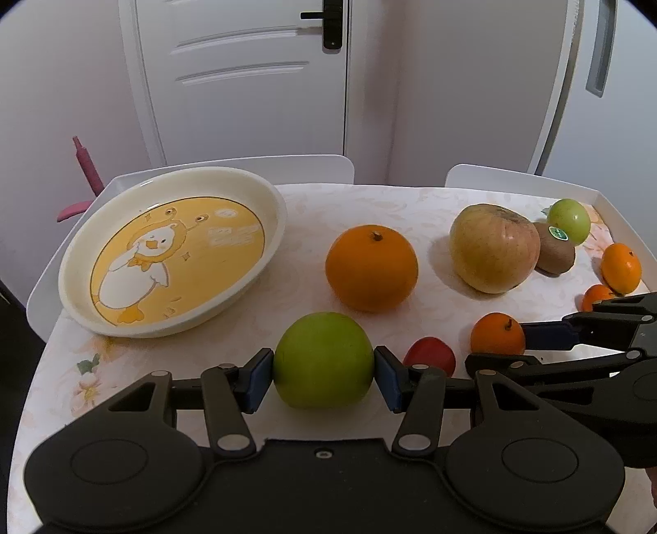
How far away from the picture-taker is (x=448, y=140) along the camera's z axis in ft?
2.12

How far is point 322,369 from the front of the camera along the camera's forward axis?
129 mm

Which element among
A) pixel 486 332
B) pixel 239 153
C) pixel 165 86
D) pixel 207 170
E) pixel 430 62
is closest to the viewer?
pixel 486 332

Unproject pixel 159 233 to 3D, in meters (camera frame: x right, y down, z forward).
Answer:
(-0.155, -0.049, 0.258)

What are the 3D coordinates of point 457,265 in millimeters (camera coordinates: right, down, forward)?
(100, -14, 215)

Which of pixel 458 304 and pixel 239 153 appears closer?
pixel 458 304

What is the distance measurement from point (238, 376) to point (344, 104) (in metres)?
1.15

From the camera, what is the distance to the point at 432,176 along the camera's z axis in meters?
0.78

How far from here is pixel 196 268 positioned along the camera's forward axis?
229 millimetres

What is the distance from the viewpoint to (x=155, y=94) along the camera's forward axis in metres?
0.89

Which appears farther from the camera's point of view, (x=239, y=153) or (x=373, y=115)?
(x=239, y=153)

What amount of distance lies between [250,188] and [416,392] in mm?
242

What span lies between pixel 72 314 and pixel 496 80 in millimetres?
663

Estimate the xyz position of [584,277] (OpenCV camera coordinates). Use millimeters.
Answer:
(277, -9, 240)

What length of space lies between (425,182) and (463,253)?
0.72m

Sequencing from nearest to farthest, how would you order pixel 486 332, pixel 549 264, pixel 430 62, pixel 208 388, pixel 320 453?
pixel 320 453, pixel 208 388, pixel 486 332, pixel 549 264, pixel 430 62

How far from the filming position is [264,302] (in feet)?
0.71

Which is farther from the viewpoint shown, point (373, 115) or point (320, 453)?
point (373, 115)

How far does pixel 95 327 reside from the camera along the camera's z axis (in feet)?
0.51

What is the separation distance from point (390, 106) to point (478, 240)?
105.9 centimetres

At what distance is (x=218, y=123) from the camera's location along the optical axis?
102.7cm

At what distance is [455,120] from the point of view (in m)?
0.59

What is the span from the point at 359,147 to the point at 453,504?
4.145ft
